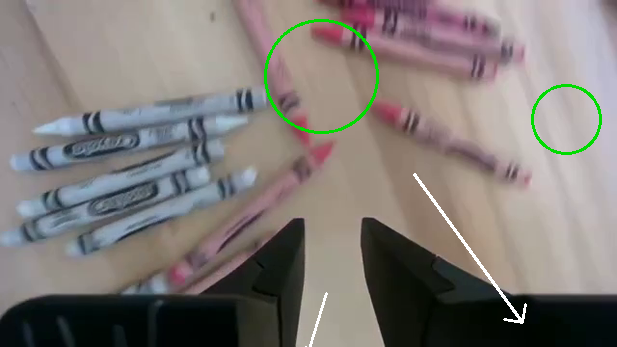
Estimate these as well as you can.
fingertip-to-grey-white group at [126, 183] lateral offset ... 8.5 centimeters to the left.
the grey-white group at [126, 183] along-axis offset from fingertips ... 2.2 centimeters.
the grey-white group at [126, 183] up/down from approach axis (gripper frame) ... 0.8 centimeters up.
